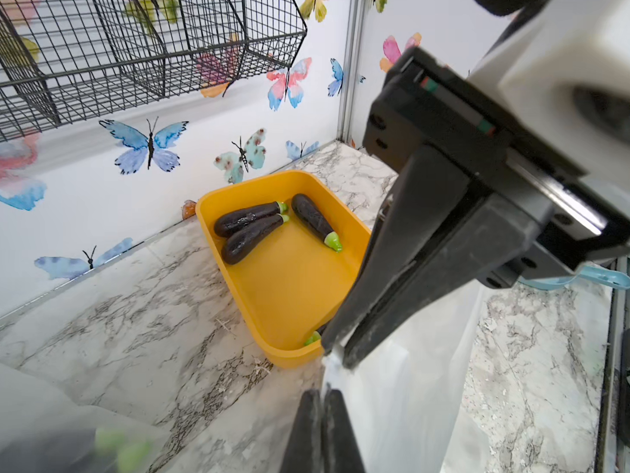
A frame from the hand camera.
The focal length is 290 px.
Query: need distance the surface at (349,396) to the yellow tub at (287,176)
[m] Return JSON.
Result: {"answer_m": 0.527}
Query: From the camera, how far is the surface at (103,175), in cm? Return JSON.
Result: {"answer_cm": 46.4}
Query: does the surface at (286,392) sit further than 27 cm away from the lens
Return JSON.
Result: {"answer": true}
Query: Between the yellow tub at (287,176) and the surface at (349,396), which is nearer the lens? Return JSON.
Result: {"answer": "surface at (349,396)"}
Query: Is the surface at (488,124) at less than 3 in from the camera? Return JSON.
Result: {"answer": false}
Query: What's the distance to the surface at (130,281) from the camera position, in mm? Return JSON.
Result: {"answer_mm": 486}
